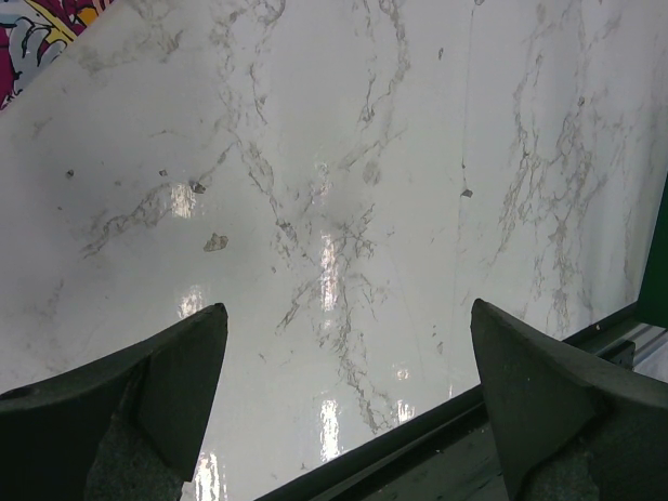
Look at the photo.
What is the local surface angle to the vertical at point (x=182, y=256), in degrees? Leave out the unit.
90
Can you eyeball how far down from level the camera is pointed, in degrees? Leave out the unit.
52
